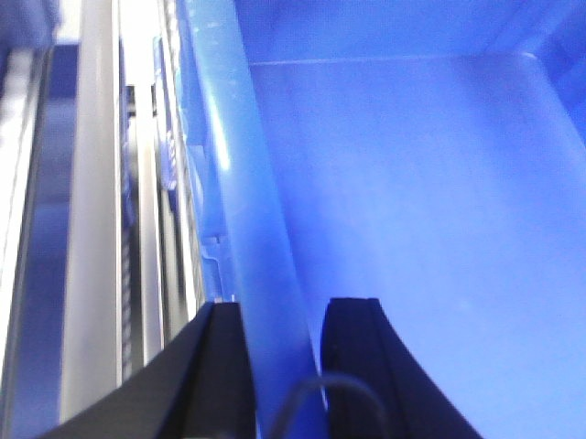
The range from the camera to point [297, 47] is 341 mm.
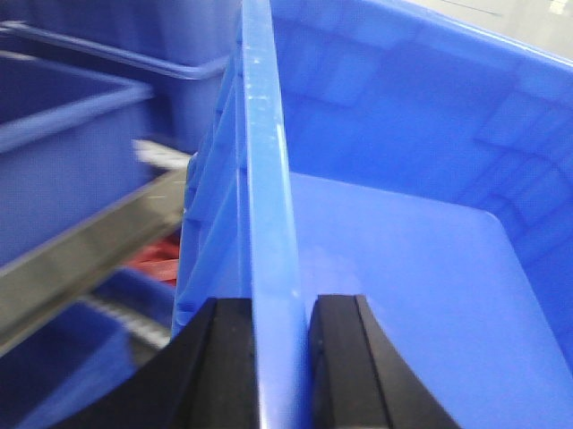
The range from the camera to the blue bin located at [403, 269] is 362 mm.
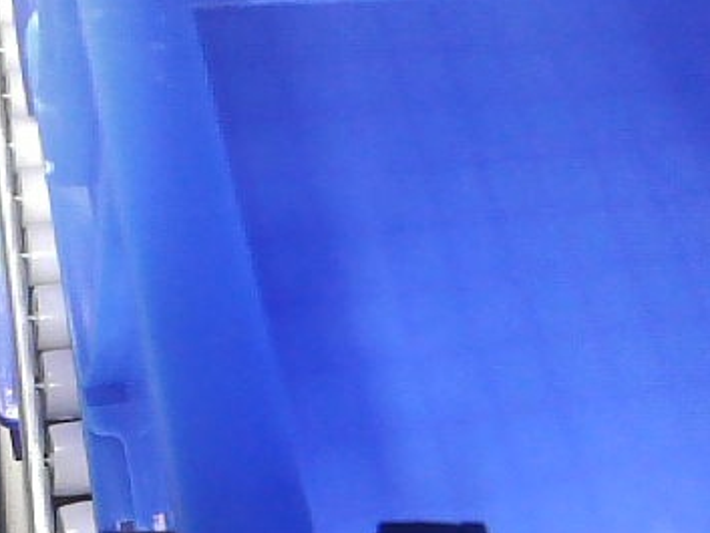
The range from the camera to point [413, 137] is 325 mm.
